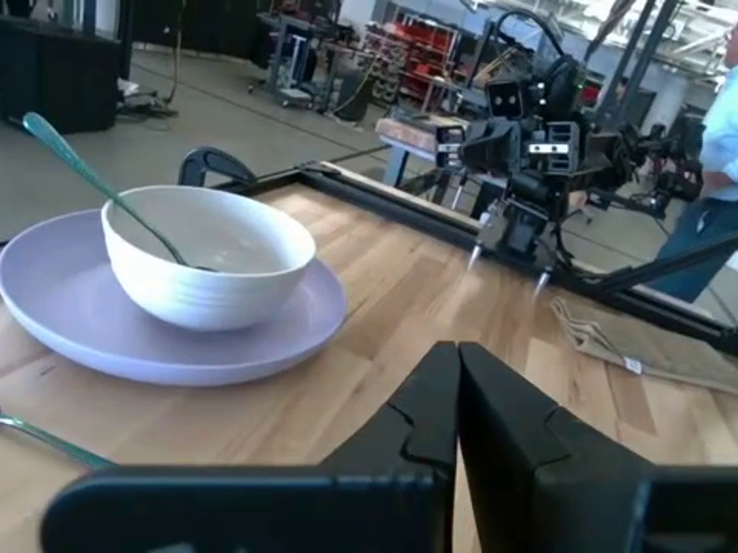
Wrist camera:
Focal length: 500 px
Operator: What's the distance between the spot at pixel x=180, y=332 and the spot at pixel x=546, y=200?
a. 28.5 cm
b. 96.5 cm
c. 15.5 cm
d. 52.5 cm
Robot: d
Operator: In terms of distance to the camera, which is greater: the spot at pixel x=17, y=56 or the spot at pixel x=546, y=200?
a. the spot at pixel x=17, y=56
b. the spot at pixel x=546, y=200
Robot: a
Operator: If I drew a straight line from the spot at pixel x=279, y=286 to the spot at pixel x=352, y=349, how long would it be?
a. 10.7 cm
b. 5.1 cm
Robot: a
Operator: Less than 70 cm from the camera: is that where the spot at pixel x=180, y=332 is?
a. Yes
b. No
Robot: a
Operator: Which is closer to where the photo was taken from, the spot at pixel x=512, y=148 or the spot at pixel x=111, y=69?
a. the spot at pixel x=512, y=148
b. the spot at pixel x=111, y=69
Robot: a
